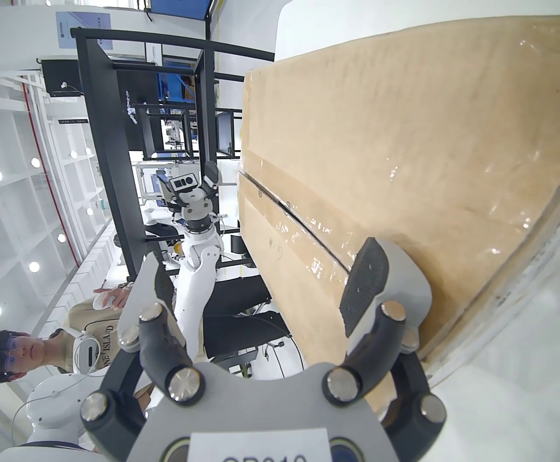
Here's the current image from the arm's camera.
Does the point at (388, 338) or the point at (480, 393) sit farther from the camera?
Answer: point at (480, 393)
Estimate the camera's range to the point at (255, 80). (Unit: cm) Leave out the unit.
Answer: 23.0
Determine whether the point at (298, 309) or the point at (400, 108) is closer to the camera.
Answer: point at (400, 108)
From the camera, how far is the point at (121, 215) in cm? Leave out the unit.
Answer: 65.5
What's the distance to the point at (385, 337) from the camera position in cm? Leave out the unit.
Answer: 6.6
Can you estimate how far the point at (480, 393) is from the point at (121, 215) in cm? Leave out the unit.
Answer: 85.8
